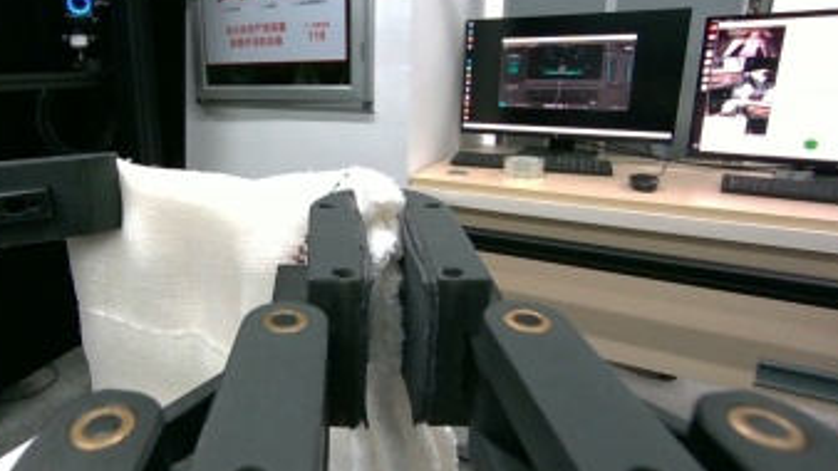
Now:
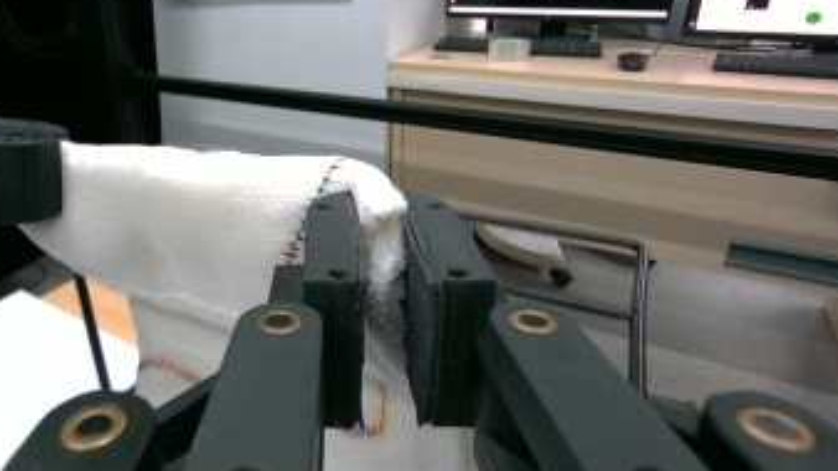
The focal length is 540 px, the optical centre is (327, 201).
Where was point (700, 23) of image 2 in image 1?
[703, 145]
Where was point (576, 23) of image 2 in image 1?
[584, 140]
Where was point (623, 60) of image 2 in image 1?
[634, 181]
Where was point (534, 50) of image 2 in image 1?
[547, 167]
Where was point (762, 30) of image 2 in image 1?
[762, 154]
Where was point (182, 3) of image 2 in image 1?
[211, 116]
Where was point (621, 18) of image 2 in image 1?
[627, 138]
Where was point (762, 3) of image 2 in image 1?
[760, 129]
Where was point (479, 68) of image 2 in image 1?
[496, 185]
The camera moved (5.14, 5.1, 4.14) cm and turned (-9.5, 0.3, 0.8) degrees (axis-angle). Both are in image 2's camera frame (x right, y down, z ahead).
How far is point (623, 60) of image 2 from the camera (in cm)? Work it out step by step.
In image 1: (634, 181)
Lens distortion: small
With the camera's turn undone = (634, 181) rotated by (9.5, -0.3, -0.8) degrees = (636, 86)
Disparity in y = 86 - 60 = 26 px
Pixels from centre = 86 - 201 = -115 px
Depth = (focal length × move down - pixels from centre × move ahead) / disparity = (540 × 5.1 - (-115) × 4.14) / 26 = (2754 - (-476.1)) / 26 = 3230.1 / 26 = 124.2 cm
